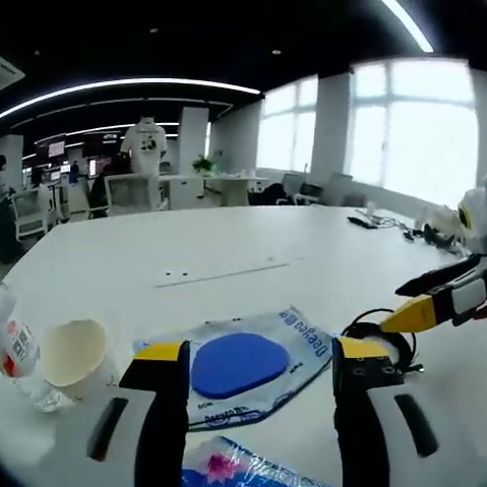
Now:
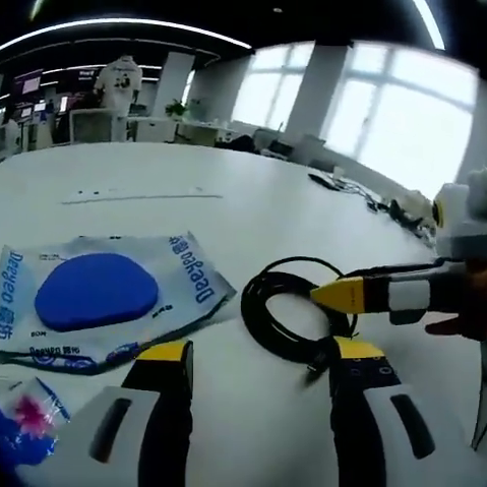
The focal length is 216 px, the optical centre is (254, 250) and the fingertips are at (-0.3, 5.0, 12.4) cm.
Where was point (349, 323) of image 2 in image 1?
[414, 348]
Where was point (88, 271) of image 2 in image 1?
[227, 350]
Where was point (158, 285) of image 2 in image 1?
[286, 350]
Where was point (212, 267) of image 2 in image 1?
[322, 331]
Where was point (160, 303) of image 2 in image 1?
[291, 362]
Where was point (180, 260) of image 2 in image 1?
[295, 330]
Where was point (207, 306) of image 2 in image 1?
[325, 358]
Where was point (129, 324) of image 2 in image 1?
[276, 381]
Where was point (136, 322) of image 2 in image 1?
[280, 379]
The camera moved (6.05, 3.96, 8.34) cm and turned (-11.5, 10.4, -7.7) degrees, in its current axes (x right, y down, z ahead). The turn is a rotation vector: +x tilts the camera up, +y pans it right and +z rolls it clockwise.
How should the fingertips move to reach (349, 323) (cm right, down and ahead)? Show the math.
Match in image 1: (414, 348)
Lens distortion: too large to triangulate
Depth ≈ 18.8 cm
Right of the camera ≈ 9.2 cm
Down from the camera ≈ 7.1 cm
From the fingertips = (right, down, depth) - fingertips = (9.2, 7.1, 18.8) - (-0.3, 5.0, 12.4) = (9.5, 2.1, 6.4) cm
Between the fingers? no
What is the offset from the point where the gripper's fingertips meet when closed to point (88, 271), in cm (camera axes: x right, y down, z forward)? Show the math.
Match in image 1: (227, 350)
Lens distortion: too large to triangulate
Depth ≈ 14.2 cm
Right of the camera ≈ -14.1 cm
Down from the camera ≈ 1.8 cm
From the fingertips = (right, down, depth) - fingertips = (-14.1, 1.8, 14.2) - (-0.3, 5.0, 12.4) = (-13.8, -3.2, 1.8) cm
Between the fingers? no
